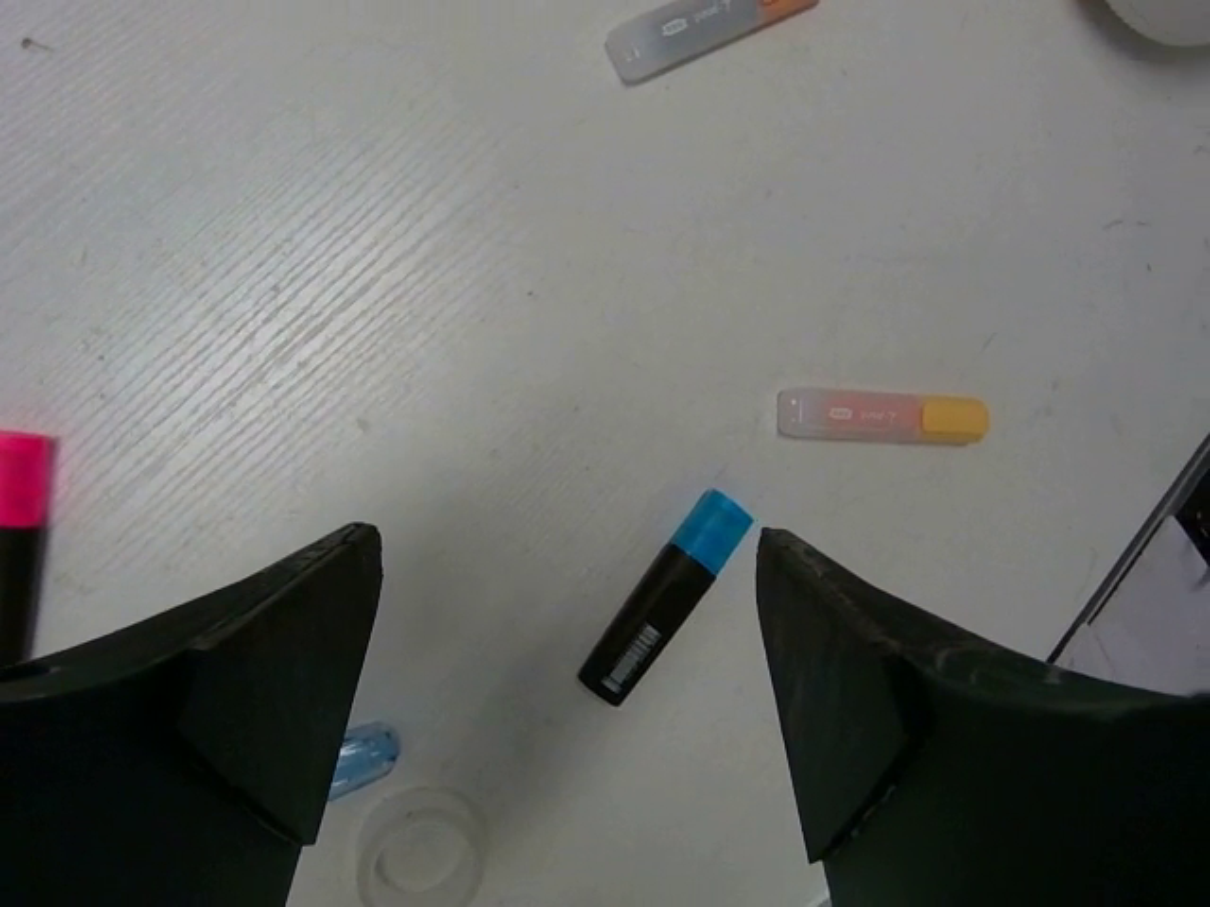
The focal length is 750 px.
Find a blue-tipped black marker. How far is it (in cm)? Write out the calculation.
Position in the image: (677, 577)
Edges: (594, 690), (735, 503)
Size in the image = √((735 - 594)² + (690 - 503)²) = 234 px
Physical size ≈ 10.4 cm
Distance = focal length · physical size / size in the image = 750 · 10.4 / 234 = 33.3 cm
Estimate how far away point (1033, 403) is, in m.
0.408
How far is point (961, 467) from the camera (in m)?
0.393
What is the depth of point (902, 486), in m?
0.382
